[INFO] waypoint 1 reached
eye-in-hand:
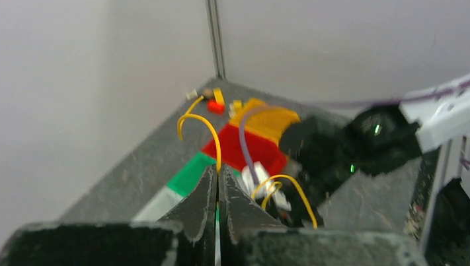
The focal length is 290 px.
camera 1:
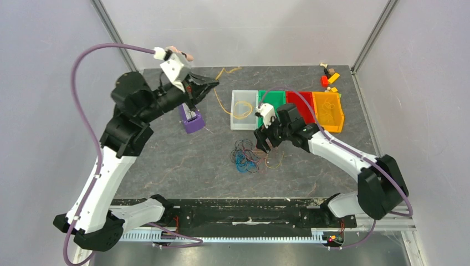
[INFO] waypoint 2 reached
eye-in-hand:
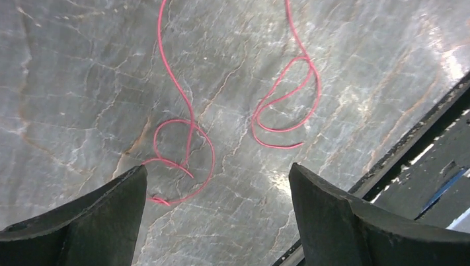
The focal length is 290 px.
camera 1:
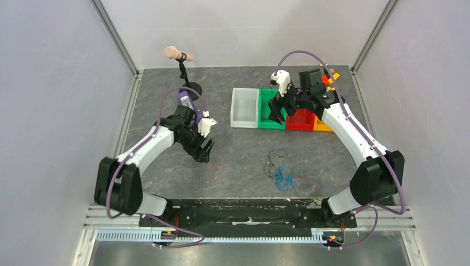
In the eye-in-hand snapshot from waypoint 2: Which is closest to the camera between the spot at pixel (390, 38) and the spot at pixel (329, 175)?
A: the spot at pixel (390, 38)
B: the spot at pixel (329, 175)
A

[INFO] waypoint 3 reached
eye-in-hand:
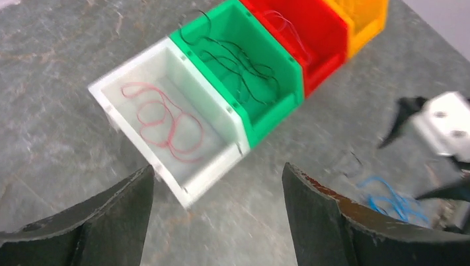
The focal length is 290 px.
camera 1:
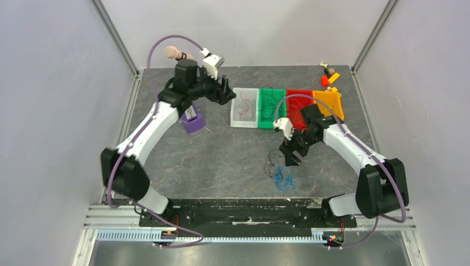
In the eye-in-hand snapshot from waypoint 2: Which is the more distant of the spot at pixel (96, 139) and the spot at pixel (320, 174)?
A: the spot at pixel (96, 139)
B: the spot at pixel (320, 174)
B

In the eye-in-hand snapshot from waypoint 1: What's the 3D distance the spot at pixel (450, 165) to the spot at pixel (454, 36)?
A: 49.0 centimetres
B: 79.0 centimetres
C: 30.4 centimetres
C

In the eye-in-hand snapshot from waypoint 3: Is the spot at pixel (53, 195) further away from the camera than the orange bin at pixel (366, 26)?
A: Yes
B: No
B

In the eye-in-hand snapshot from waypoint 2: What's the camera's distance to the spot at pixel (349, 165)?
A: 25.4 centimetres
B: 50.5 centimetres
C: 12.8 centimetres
A

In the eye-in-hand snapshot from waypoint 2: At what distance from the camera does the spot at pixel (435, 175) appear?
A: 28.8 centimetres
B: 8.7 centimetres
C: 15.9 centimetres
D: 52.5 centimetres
A

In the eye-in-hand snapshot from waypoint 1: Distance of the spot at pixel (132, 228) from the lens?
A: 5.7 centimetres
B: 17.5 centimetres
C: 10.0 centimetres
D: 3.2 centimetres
D

